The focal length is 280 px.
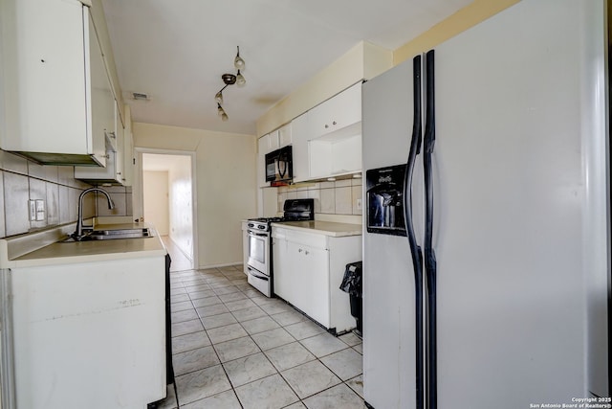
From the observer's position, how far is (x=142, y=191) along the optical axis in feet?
14.1

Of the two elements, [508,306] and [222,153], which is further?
[222,153]

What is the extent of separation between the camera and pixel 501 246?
0.91 m

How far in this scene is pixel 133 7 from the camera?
1.79 meters

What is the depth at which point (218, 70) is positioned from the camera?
2.64 metres

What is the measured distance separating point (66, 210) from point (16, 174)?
3.24 feet

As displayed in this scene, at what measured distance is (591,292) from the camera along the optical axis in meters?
0.74

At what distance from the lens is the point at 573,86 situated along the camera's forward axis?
2.50 feet

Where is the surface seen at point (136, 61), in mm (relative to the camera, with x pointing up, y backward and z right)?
(1266, -2453, -1508)

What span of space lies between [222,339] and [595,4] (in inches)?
105

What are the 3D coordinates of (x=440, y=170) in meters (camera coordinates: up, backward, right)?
(0.14, -1.08, 0.53)

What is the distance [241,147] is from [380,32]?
3359mm

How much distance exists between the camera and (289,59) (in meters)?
2.49

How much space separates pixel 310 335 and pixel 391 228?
4.79ft

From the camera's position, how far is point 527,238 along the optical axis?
85 cm

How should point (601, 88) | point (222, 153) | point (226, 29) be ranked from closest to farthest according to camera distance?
point (601, 88) → point (226, 29) → point (222, 153)

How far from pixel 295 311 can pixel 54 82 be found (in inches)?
97.8

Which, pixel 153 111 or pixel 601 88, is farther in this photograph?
pixel 153 111

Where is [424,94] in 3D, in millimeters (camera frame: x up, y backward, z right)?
(455, -1144, 489)

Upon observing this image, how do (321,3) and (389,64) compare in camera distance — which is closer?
(321,3)

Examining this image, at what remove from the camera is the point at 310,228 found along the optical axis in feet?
8.41

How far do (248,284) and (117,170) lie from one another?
2.12m

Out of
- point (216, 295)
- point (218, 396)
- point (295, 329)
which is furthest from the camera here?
point (216, 295)
